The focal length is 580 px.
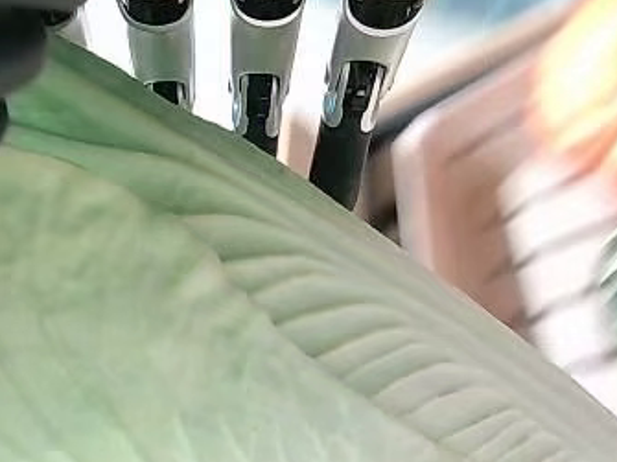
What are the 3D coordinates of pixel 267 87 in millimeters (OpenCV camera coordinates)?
(-11, -34, 147)

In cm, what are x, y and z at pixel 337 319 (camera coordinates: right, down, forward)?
(0.5, 1.7, 11.5)

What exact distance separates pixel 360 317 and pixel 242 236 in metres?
0.031

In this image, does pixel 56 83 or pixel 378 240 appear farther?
pixel 378 240

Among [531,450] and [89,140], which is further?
[531,450]

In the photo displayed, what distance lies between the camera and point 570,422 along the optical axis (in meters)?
0.153

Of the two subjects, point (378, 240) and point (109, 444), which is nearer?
point (109, 444)

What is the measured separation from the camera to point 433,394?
5.06 inches

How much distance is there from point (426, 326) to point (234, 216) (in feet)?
0.167

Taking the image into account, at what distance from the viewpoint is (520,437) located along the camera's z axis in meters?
0.142

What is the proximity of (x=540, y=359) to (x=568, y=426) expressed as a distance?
18 millimetres

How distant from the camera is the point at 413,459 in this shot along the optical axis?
0.126 meters

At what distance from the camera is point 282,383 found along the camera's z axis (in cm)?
11.0

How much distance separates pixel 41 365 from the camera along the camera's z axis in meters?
0.090

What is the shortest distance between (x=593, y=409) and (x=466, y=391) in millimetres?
49

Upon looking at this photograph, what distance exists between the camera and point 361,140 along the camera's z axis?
0.152 meters

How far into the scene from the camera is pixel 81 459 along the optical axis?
0.312 feet

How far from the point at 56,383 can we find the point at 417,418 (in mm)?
75

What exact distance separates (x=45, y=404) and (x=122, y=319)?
20mm

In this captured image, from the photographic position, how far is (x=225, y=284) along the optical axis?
10.1cm

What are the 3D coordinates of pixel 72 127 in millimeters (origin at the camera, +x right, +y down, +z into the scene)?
(-37, -16, 91)
